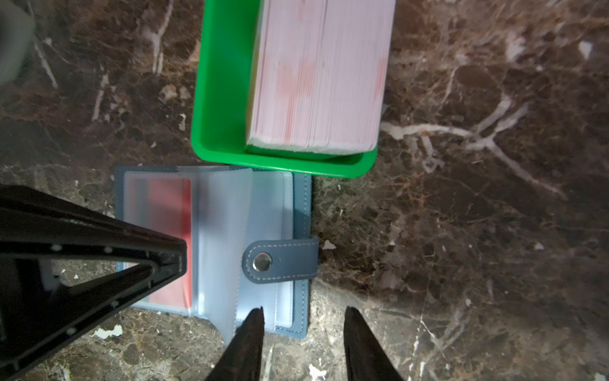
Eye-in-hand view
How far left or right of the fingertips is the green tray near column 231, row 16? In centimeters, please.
4.2 to the left
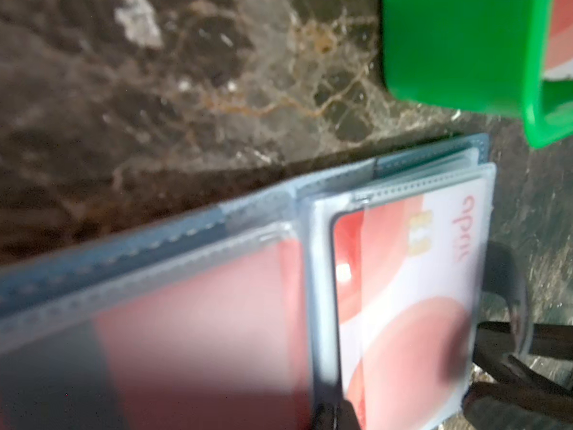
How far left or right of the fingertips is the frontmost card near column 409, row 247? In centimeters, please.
2.0 to the right
